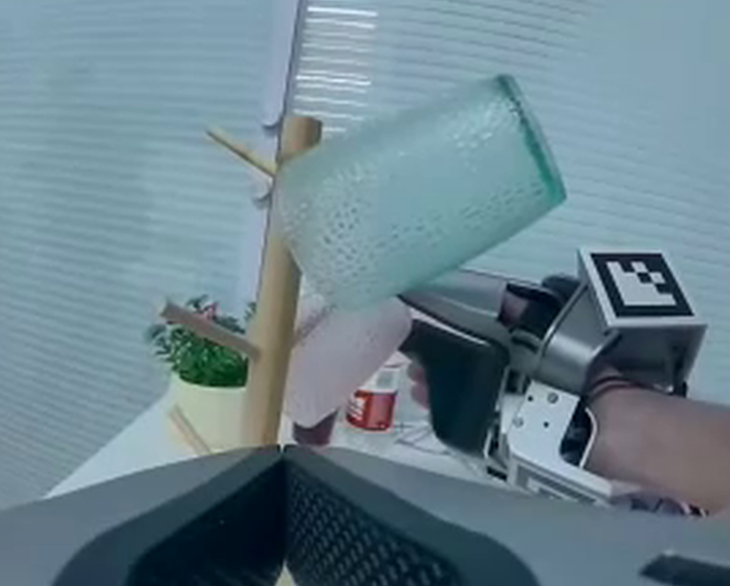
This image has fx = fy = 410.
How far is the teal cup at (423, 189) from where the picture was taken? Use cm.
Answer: Roughly 14.4 centimetres.
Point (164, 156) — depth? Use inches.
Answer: Roughly 22.6 inches.
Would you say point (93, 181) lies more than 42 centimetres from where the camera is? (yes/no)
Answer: Yes.
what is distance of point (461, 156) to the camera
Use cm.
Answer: Roughly 13.8 centimetres.
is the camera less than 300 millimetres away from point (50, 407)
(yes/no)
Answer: No.
